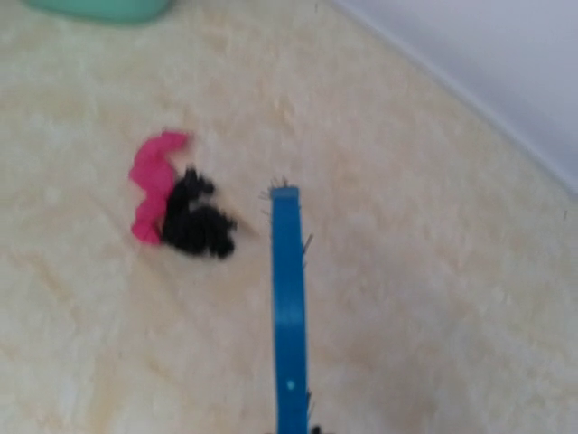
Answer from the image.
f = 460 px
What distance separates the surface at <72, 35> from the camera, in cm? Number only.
42.8

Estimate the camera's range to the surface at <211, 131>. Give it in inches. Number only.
15.9

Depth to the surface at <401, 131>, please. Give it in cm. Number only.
46.7

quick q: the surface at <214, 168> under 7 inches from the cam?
No.

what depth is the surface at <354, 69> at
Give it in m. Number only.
0.505

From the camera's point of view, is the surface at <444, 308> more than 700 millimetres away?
No.

